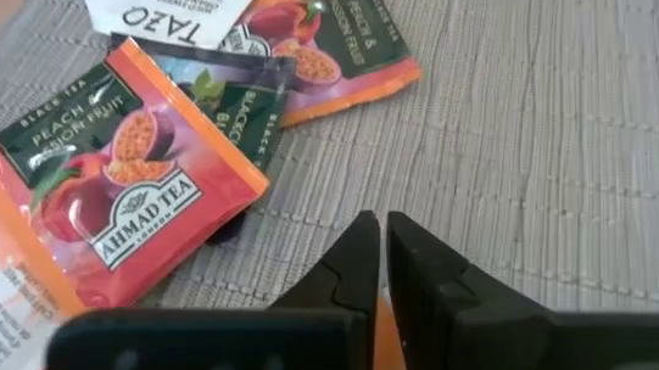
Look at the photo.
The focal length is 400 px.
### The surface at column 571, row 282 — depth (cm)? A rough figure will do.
10cm from the camera.

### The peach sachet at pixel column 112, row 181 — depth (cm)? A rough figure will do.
12cm from the camera.

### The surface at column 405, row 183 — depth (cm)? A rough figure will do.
12cm from the camera.

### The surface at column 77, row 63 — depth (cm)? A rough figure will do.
15cm from the camera.

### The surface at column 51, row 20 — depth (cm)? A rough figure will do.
17cm from the camera.

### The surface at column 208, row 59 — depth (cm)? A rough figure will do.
14cm from the camera.

